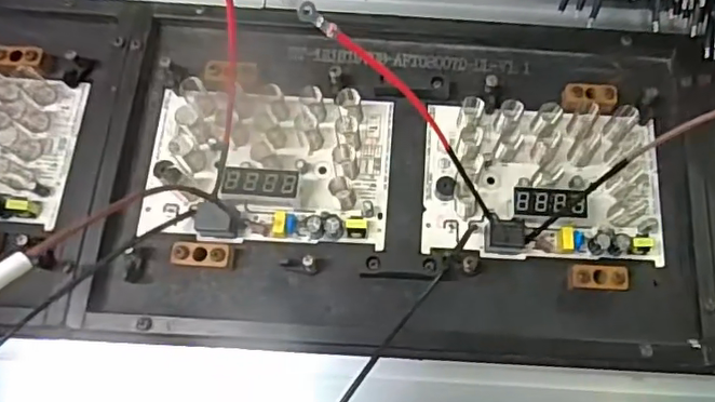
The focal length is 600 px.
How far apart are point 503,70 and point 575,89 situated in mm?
46

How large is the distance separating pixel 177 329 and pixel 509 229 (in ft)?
0.593

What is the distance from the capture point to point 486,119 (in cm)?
35.3

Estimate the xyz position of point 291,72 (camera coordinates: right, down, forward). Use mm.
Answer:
(-39, -78, 369)

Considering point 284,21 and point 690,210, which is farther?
point 284,21

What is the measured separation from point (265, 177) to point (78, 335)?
0.415 feet

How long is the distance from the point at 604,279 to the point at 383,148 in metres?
0.144

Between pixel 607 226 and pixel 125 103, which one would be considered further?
pixel 125 103

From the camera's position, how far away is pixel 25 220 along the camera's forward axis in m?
0.350

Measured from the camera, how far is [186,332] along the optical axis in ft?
1.050

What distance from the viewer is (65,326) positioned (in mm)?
326

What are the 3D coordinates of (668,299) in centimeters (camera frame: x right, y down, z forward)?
(17.0, 5.4, 31.5)

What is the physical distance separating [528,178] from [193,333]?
199mm

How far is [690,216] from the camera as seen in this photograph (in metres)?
0.323

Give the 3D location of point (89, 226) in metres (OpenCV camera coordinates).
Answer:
(-0.144, 0.014, 0.341)

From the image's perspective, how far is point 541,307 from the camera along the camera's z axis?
1.061 ft

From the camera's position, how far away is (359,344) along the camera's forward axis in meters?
0.323

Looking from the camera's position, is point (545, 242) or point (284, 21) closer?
point (545, 242)

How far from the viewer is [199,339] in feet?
1.053

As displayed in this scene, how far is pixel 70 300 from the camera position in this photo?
0.330m

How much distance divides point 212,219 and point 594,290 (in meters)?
0.210
